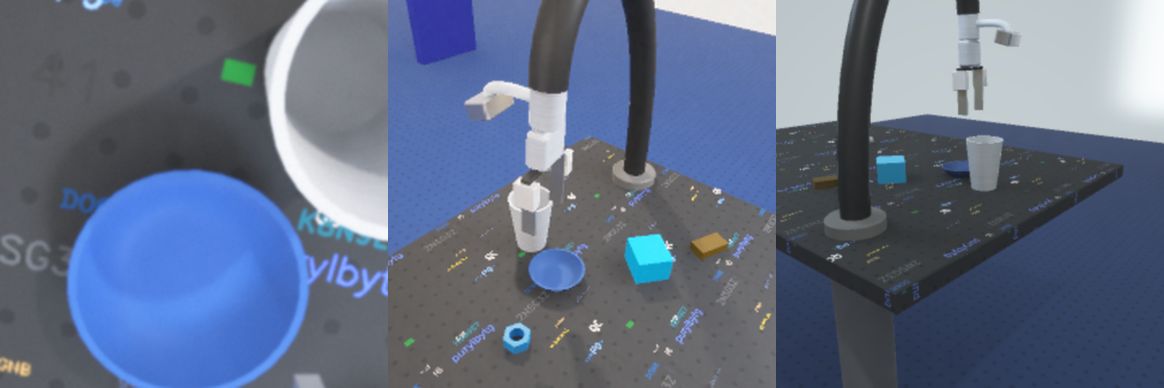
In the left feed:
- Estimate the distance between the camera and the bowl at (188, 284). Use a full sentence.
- Judging by eye, the bowl at (188, 284) is 27.2 centimetres from the camera.
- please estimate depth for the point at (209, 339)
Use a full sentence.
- From the viewpoint of this photo, the point at (209, 339) is 27.5 centimetres away.
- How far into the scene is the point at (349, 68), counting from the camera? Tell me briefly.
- The depth of the point at (349, 68) is 25.5 centimetres.
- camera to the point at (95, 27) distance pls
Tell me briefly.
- The point at (95, 27) is at a depth of 25.3 centimetres.
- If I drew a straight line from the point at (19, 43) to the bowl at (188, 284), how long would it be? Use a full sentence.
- Measured in 3D, the distance from the point at (19, 43) to the bowl at (188, 284) is 10.9 centimetres.
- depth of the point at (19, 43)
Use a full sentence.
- The point at (19, 43) lies at roughly 25.3 centimetres from the camera.
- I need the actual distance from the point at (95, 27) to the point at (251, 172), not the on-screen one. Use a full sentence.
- Measured in 3D, the distance from the point at (95, 27) to the point at (251, 172) is 7.8 centimetres.
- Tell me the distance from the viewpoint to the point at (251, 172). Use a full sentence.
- Judging by eye, the point at (251, 172) is 26.7 centimetres from the camera.
